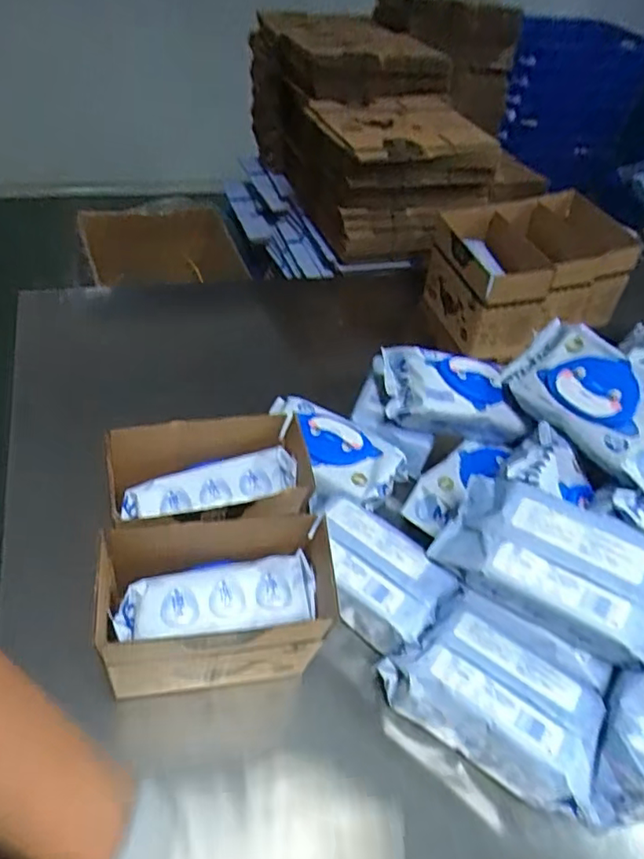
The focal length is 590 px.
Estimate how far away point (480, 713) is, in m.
0.53
